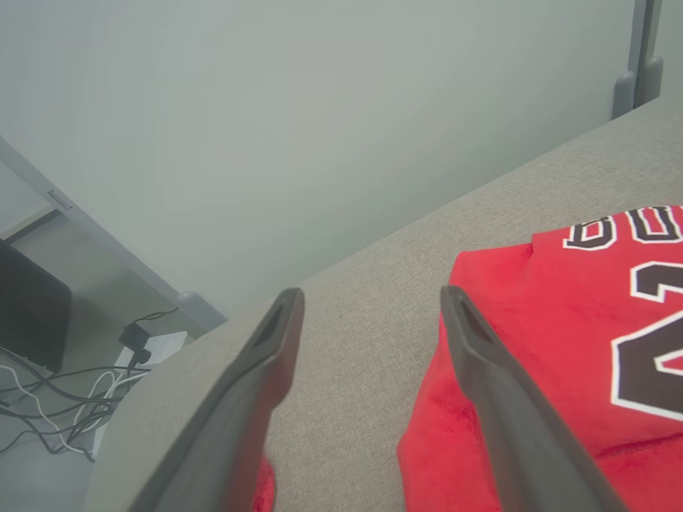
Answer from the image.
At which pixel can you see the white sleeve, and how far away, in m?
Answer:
The camera can't see the white sleeve from here.
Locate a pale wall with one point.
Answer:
(x=279, y=107)
